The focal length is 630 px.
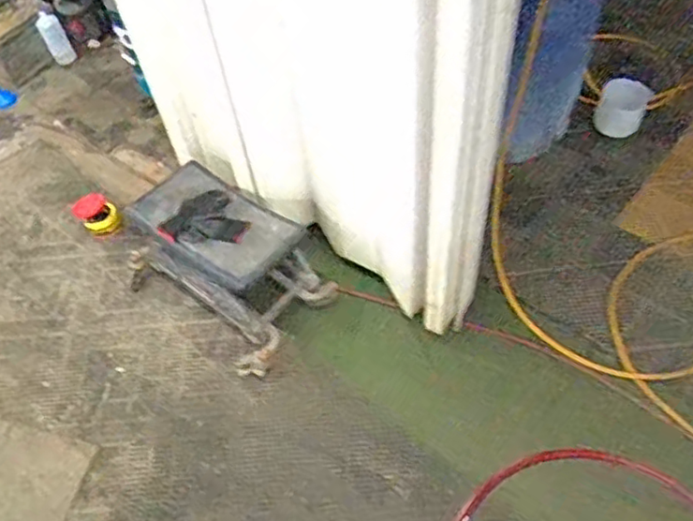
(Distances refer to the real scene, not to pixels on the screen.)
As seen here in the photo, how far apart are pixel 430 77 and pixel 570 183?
43.06 inches

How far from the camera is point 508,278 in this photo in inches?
77.74

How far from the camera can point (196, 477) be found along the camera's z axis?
1.626m

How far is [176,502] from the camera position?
1599mm

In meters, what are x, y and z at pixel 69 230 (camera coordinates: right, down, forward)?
(-0.914, -0.100, 2.093)

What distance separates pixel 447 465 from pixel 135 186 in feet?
5.063

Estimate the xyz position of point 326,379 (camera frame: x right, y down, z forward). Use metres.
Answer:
(-0.053, 0.313, 1.664)

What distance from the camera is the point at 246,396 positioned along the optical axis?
5.662 ft

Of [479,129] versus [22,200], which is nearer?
[479,129]

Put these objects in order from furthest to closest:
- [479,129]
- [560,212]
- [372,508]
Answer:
[560,212]
[372,508]
[479,129]

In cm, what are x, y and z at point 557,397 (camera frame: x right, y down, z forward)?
(57.6, 37.4, 173.1)

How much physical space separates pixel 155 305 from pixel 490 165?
1092 mm

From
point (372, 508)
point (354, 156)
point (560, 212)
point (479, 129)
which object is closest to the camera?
point (479, 129)

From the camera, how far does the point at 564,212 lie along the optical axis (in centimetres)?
202.1

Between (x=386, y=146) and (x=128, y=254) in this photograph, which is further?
(x=128, y=254)

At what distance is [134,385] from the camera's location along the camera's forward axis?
178.2 centimetres

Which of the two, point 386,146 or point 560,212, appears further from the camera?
point 560,212

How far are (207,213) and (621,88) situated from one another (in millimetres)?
1504

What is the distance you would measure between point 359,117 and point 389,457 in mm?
844

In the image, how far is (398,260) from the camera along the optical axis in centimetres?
184.6

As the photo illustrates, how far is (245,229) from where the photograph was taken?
1714 millimetres

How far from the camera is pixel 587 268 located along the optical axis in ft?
6.468

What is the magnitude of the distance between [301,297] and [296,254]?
0.500 feet
